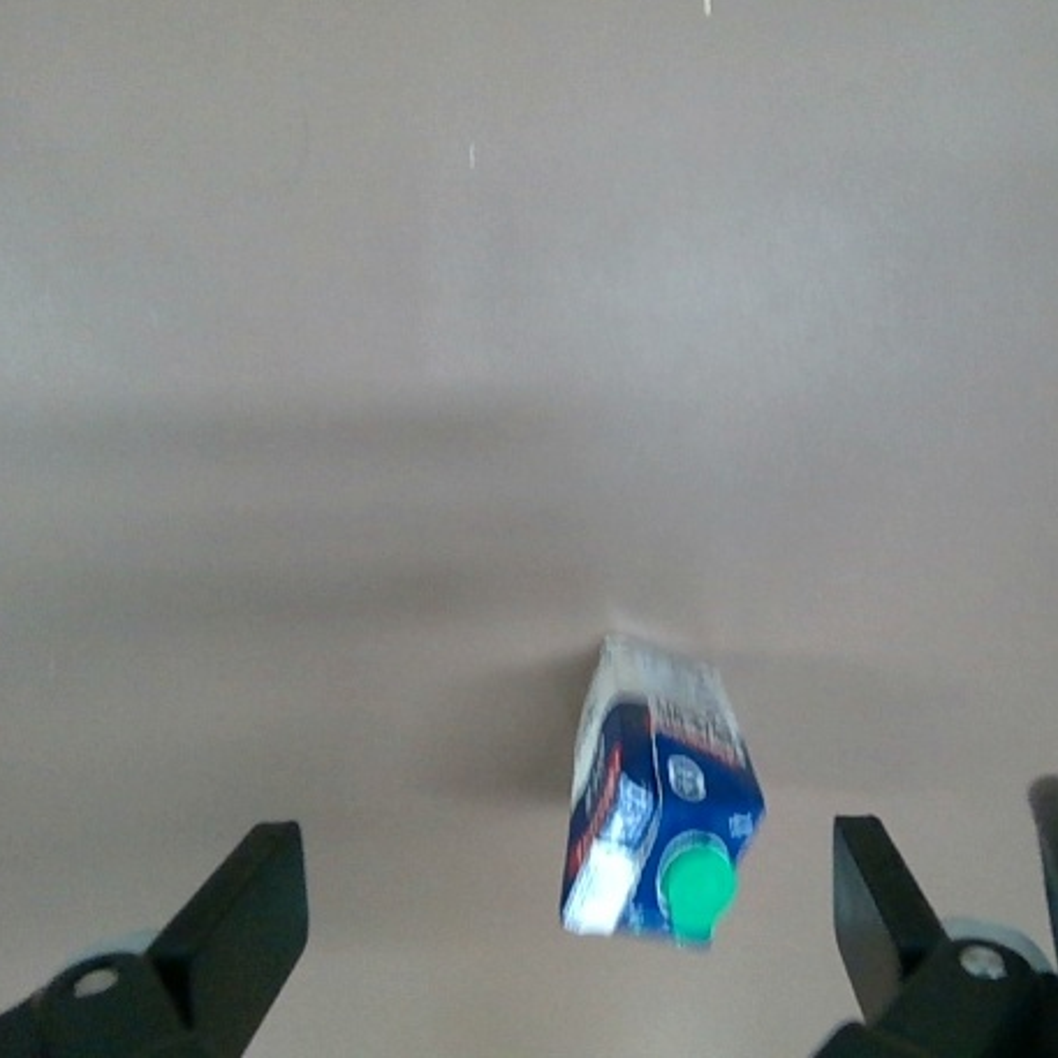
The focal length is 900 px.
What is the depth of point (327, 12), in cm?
48.7
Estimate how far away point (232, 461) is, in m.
0.525
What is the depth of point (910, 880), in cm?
12.3
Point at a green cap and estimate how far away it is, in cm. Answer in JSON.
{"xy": [698, 883], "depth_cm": 36.7}
